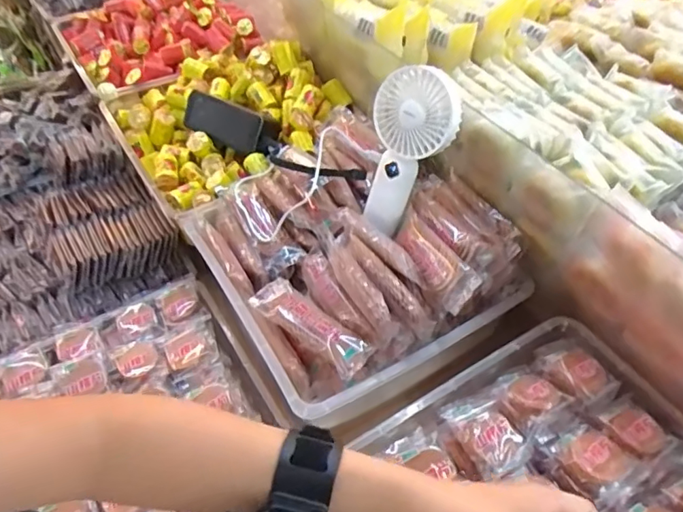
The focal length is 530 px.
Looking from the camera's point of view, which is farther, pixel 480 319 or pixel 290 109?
pixel 290 109

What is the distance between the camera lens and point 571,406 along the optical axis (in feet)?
1.579

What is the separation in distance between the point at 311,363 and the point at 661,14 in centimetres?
67.5

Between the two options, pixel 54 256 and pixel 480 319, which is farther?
pixel 54 256

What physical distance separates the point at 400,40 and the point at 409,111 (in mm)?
142

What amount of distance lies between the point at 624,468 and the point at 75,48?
0.890 m

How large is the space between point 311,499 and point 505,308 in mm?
311

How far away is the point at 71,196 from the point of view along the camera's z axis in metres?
0.710

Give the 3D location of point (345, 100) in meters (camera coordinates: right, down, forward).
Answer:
(0.006, -0.210, 0.715)

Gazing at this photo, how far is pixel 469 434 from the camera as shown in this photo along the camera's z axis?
1.460ft

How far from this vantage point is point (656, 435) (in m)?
0.452

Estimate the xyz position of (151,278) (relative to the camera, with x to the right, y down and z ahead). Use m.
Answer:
(-0.245, 0.029, 0.681)

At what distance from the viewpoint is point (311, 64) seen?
772 millimetres

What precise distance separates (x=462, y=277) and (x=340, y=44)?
0.377 metres

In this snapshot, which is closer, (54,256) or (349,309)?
(349,309)

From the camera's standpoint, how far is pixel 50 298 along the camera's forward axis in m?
0.639

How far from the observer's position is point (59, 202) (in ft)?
2.283

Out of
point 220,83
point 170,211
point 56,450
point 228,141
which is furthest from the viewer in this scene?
point 220,83

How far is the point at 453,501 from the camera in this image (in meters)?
0.306

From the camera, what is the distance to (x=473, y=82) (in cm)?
62.3

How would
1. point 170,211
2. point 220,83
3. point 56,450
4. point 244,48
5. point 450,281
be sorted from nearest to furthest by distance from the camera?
point 56,450 → point 450,281 → point 170,211 → point 220,83 → point 244,48

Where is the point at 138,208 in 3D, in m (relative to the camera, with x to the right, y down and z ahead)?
(-0.267, -0.063, 0.695)

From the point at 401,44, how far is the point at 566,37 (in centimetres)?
28.4
